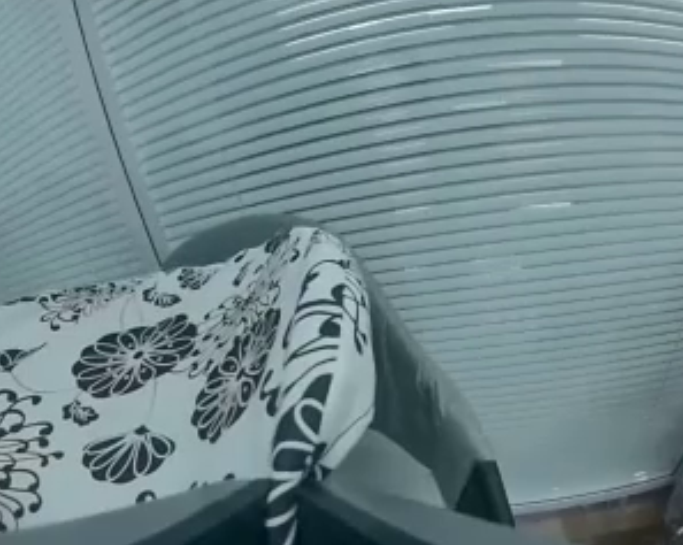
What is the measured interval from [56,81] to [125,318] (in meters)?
0.527

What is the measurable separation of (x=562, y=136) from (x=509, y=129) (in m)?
0.078

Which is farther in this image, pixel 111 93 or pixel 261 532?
pixel 111 93

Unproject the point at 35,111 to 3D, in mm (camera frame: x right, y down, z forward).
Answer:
(-541, -316, 473)

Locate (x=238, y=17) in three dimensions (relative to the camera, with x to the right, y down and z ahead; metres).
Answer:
(-0.130, -0.354, 0.415)

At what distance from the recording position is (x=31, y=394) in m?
0.178

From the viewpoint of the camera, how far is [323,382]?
0.103 metres

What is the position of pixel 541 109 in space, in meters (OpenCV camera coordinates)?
(0.271, -0.223, 0.431)

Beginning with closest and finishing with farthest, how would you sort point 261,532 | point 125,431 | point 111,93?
point 261,532, point 125,431, point 111,93

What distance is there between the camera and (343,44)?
1.396 ft

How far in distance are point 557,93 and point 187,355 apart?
1.757 feet

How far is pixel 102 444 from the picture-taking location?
156mm

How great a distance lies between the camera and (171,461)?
0.149 metres

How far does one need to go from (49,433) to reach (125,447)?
6.3 centimetres

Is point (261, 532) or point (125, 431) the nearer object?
point (261, 532)

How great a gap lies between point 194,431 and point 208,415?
1.2cm

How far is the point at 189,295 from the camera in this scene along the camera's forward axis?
10.19 inches

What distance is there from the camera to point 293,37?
42.5cm

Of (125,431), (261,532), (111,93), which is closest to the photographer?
(261,532)

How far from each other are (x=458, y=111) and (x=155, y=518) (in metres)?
0.512

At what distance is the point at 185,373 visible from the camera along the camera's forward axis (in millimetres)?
197

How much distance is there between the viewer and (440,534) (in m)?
0.064
